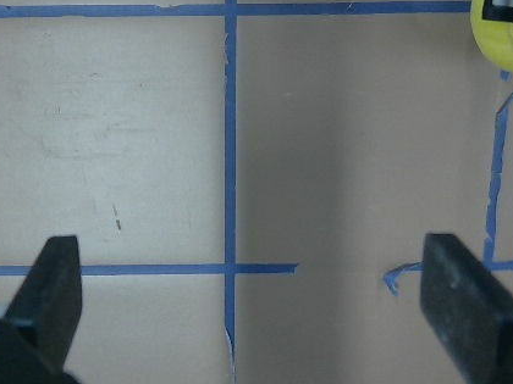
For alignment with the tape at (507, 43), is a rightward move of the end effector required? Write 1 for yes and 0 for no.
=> 1
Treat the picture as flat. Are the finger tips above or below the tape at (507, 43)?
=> below
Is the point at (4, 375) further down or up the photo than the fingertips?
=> down
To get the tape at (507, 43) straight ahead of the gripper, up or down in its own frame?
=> up
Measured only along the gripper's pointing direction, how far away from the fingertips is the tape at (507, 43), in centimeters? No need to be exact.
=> around 22 centimeters
